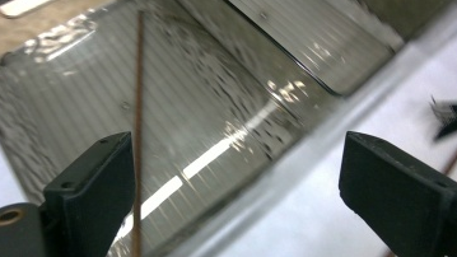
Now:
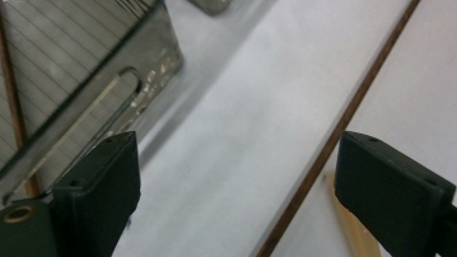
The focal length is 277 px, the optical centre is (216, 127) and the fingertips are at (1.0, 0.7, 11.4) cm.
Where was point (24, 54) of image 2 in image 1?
[151, 130]
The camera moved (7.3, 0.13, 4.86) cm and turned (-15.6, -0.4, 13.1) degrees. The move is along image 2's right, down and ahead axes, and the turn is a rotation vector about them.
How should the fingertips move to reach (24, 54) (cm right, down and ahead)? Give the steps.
In image 1: (151, 130)
Lens distortion: small
Without the rotation = (151, 130) rotated by (15.6, 0.4, -13.1) degrees = (145, 69)
Shift in x = 145 - 24 = 121 px
Pixels from centre = 145 - 216 = -71 px
Depth = (focal length * move right - pixels from centre * move ahead) / shift = (277 * 7.3 - (-71) * 4.86) / 121 = (2022.1 - (-345.06)) / 121 = 2367.16 / 121 = 19.6 cm
Right of the camera = (x - centre x) * depth / focal length = (24 - 216) * 19.6 / 277 = -13.6 cm
Down from the camera = (y - centre y) * depth / focal length = (54 - 127) * 19.6 / 277 = -5.2 cm
Offset = (right, down, depth) - fingertips = (-13.6, -5.2, 19.6) - (1.0, 0.7, 11.4) = (-14.6, -5.9, 8.2) cm
If I closed now, would that point be between the fingertips? no
